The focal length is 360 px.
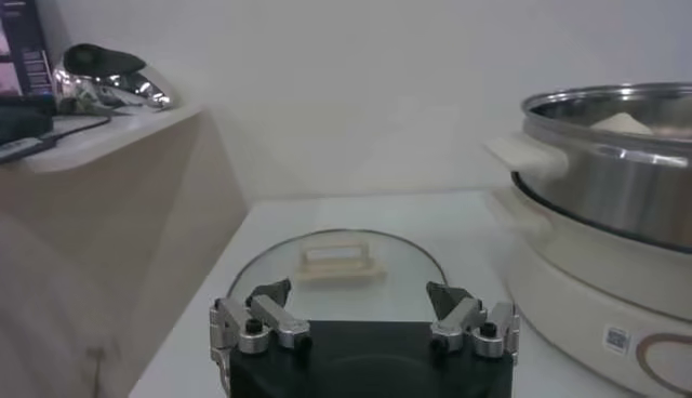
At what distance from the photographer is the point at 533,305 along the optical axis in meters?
0.36

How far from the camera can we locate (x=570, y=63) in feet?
1.96

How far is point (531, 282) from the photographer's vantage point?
36.3 centimetres

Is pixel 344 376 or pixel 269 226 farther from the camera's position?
pixel 269 226

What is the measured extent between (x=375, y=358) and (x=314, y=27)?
58.8 cm

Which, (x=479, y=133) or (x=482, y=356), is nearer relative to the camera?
(x=482, y=356)

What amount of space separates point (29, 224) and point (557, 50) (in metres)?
1.13

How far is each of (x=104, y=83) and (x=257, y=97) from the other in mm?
248

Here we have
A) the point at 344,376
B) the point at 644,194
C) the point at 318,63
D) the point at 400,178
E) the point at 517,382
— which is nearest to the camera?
the point at 344,376

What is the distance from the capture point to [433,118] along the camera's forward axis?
25.67 inches

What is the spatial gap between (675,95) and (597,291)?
0.27m

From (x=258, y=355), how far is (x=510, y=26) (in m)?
0.64

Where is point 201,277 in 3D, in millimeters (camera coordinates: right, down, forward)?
(-342, 180, 830)

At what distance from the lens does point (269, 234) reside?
1.976ft

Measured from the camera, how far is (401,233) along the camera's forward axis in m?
0.57

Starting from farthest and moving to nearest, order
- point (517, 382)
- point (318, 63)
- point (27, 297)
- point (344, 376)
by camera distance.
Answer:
point (27, 297) > point (318, 63) > point (517, 382) > point (344, 376)

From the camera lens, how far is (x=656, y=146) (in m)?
0.23

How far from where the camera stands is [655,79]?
59.8 cm

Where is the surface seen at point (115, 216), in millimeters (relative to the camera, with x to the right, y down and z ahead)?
(-512, 36, 776)

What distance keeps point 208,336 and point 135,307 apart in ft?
2.04

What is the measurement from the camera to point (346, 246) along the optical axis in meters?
0.43

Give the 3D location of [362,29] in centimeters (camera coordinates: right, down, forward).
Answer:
(2.5, -28.7, 59.8)

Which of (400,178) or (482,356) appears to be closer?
(482,356)
